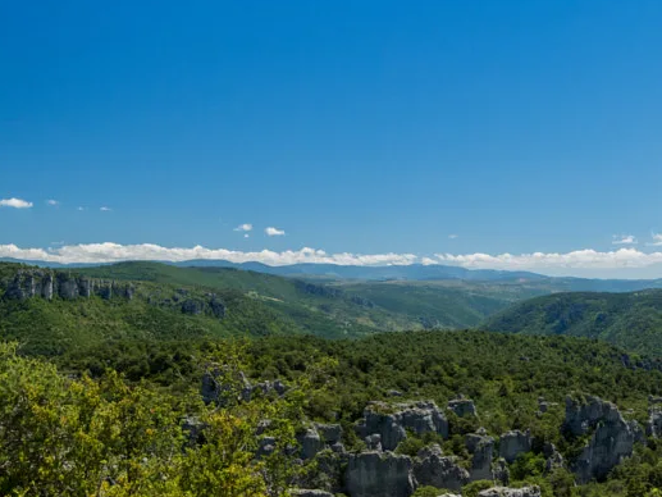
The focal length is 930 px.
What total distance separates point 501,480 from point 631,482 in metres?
8.90

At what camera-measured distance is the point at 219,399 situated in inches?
511

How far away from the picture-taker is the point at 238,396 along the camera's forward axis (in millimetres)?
11439

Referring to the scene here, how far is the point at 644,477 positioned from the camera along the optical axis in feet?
224

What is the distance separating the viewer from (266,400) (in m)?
11.0

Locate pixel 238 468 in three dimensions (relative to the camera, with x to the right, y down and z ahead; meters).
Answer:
(-1.06, 2.40, 9.87)

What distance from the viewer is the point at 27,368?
44.1ft

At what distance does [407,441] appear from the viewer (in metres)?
67.1

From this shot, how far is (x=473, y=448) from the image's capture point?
68.4 meters

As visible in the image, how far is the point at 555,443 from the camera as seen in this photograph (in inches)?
3089

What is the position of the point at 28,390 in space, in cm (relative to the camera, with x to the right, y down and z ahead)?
(-387, 181, 1127)

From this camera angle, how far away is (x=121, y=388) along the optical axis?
12.0m

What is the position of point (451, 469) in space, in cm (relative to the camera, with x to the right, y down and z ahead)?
(737, 1469, 6159)
